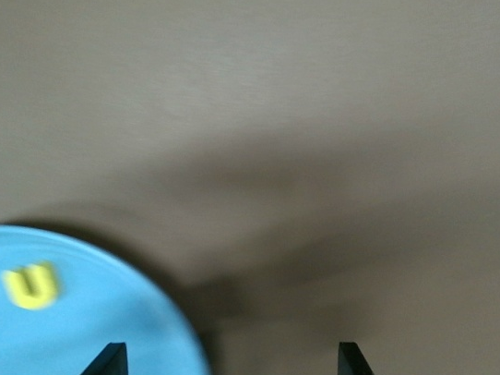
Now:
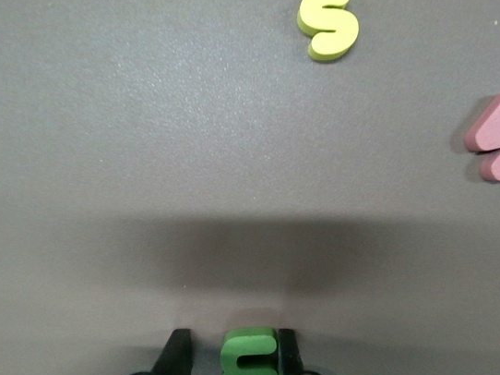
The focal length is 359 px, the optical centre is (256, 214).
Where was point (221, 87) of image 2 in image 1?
out of view
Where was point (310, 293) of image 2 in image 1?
out of view
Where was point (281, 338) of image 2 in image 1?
on the gripper
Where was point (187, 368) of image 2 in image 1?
on the gripper
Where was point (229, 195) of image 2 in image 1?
out of view
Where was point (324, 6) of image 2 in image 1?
out of view
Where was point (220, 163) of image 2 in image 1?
out of view
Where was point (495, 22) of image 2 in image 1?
out of view
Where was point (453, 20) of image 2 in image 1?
out of view
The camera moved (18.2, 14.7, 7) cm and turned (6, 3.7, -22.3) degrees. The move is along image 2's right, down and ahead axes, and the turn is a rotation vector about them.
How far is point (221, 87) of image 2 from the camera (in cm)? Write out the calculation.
Match in image 1: out of view, so can't triangulate
Estimated depth ≈ 14.0 cm
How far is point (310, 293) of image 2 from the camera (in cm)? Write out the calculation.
Match in image 1: out of view, so can't triangulate
Estimated depth ≈ 15.3 cm
